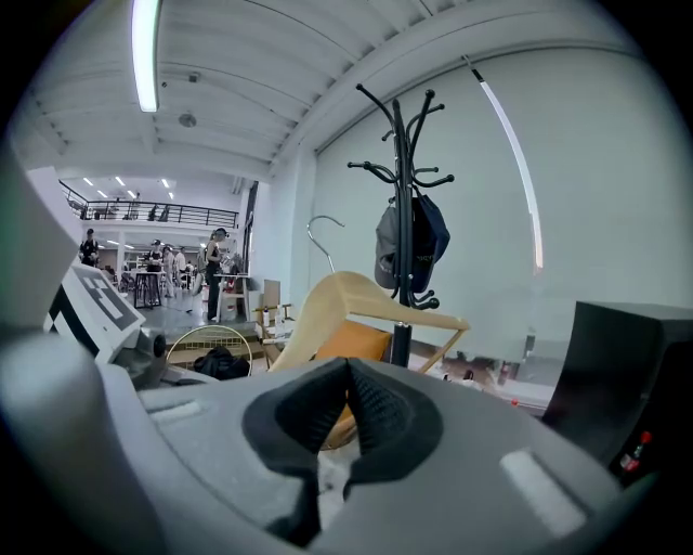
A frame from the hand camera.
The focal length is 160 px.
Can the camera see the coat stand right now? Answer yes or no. Yes
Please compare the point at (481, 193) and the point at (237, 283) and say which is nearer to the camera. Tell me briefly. That would be the point at (481, 193).
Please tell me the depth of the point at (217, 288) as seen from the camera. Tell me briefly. I'd estimate 224.9 centimeters.
